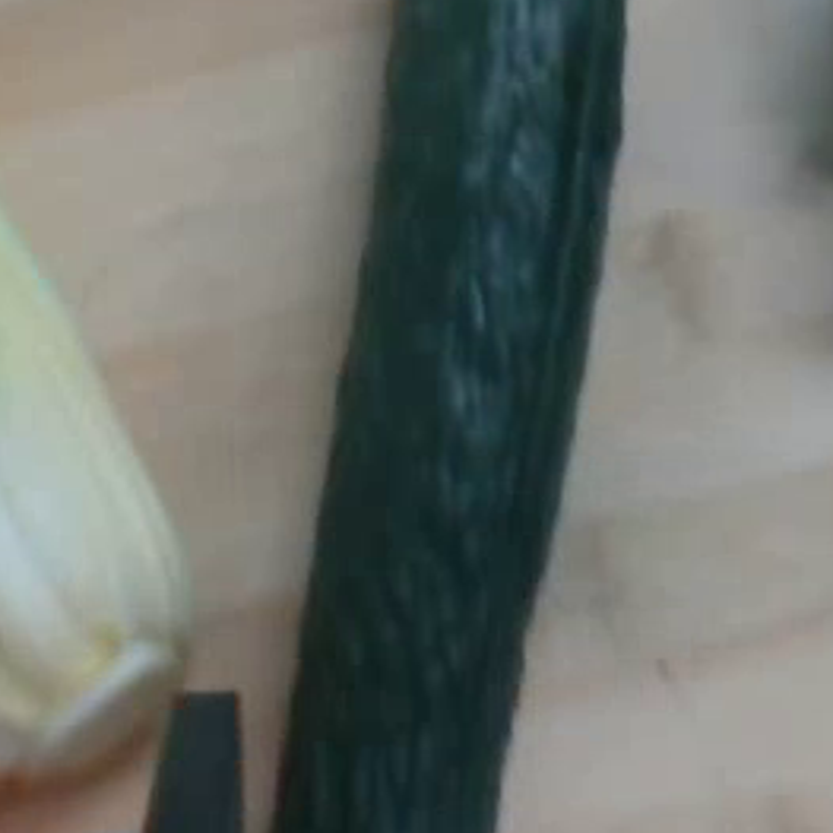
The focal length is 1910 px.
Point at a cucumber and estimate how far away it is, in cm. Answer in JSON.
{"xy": [457, 387], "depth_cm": 28.8}
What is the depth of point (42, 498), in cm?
29.6
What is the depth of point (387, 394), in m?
0.29
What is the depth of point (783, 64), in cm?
33.1
